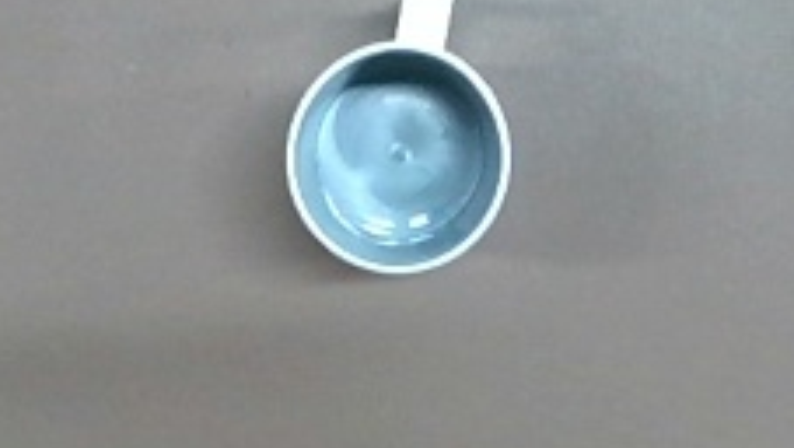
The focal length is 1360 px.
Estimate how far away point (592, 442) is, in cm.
61.5
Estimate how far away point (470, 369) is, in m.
0.609
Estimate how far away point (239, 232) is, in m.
0.596
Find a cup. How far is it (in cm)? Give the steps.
Position in the image: (400, 155)
Edge pixels: (323, 239), (475, 74)
Apparent size = √((475 − 323)² + (239 − 74)²) = 224 px
Physical size ≈ 9.1 cm
Depth = focal length × physical size / apparent size = 1360 × 9.1 / 224 = 55.2 cm
